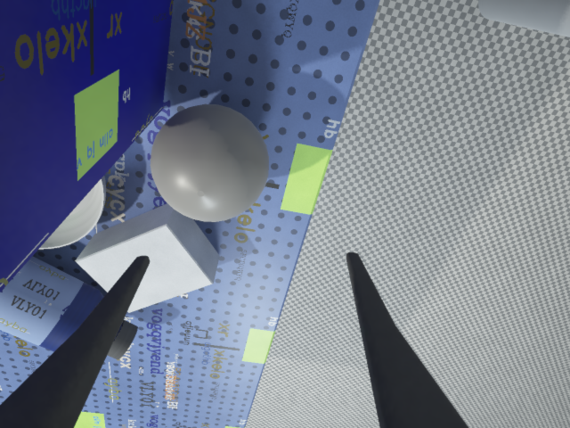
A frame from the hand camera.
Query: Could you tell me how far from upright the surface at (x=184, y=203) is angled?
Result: 67 deg
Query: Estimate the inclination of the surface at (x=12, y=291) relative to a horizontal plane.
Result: 54 deg
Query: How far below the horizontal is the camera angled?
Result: 56 deg
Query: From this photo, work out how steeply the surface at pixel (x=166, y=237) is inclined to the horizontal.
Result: 0 deg
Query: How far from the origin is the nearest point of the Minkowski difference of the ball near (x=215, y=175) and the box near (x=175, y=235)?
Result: 2.2 cm
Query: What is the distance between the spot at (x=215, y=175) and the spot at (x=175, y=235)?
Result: 8.0 cm
